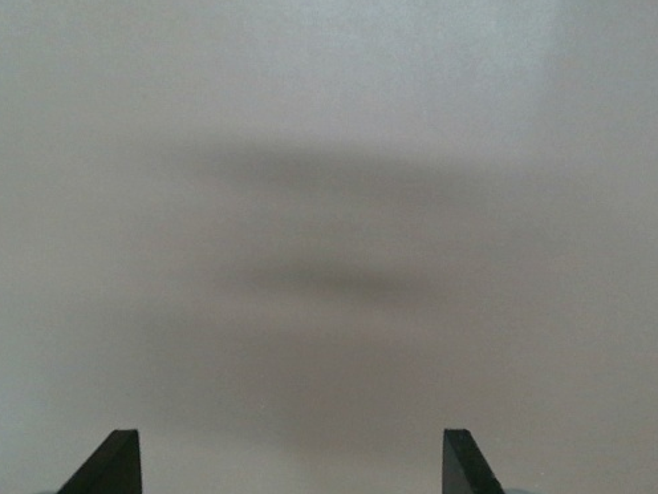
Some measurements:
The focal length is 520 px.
(1) Who's closer to the camera, pixel 227,29 or pixel 167,389?
Solution: pixel 227,29
(2) how far away is pixel 27,252 from the camera in this shot
Report lengths in mm.
Solution: 485 millimeters
(3) Range to pixel 337,343? Report lengths in mm.
Solution: 485 millimeters
(4) Let me know the depth of pixel 332,400. Report lengths in mm.
Solution: 506 millimeters
(5) is the camera less than 800 millimeters away from pixel 341,114
Solution: yep
(6) Checking: how far is pixel 399,457 from my camera right now? Report lengths in mm.
Solution: 520 millimeters
